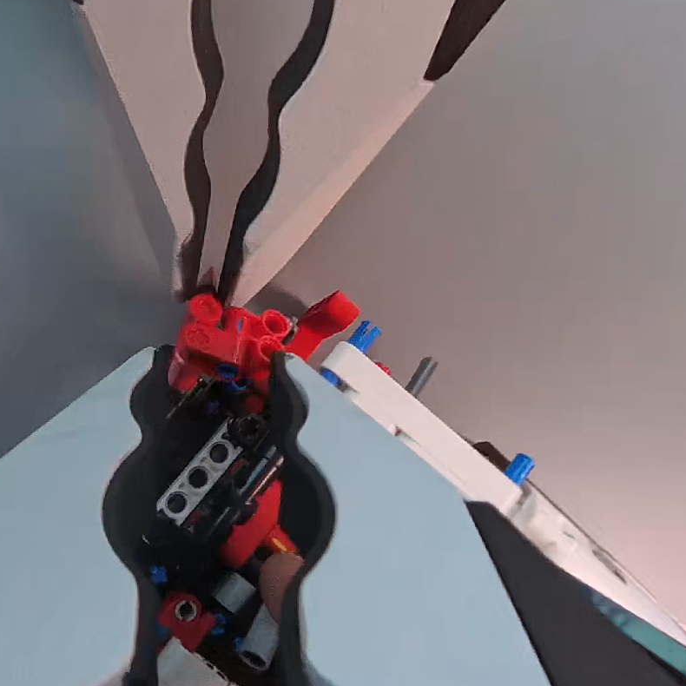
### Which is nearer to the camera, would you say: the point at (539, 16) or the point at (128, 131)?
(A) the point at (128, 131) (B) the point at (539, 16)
A

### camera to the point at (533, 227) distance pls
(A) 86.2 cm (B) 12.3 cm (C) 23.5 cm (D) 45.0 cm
C

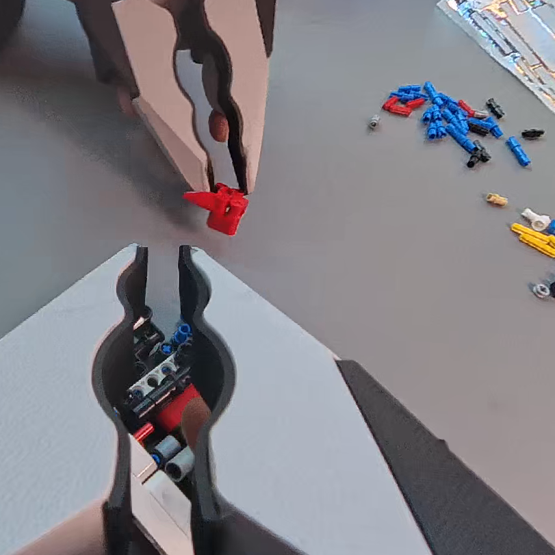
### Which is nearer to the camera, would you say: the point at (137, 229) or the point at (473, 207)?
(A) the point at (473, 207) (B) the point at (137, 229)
B

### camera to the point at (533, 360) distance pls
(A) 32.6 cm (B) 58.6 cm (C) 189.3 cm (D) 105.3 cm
A

